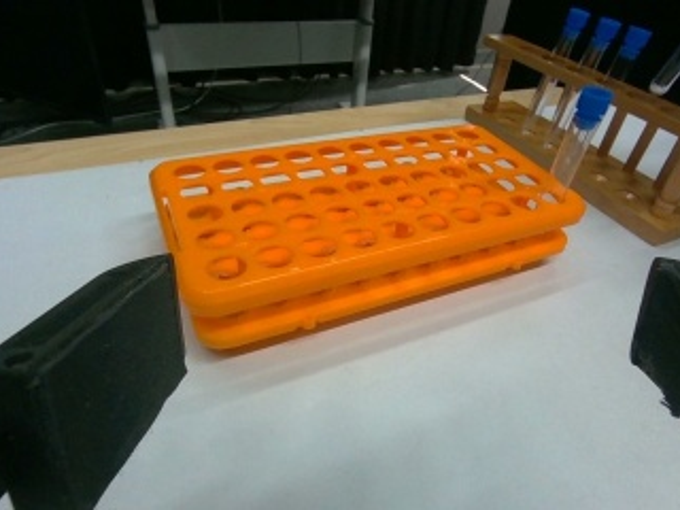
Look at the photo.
Which one's further back, the point at column 241, row 290 or the point at column 134, row 49?
point at column 134, row 49
Which one's further back, the point at column 211, row 262 or the point at column 415, row 56?
point at column 415, row 56
Which one's further back, the point at column 381, row 319 or the point at column 438, row 49?
point at column 438, row 49
What's the 3D distance the point at column 438, row 49 to the point at column 134, row 49? In cm, please. Number only.
151
I need the actual distance from the point at column 415, row 56 to the point at column 294, row 79, not the on-screen one. In cm, please. Number only.
68
need distance the point at column 241, row 290 to the point at column 381, row 319
In cm, please. Number only.
9
Please report the distance between the lens and the point at column 294, row 79. In cm, please. Number only.
228
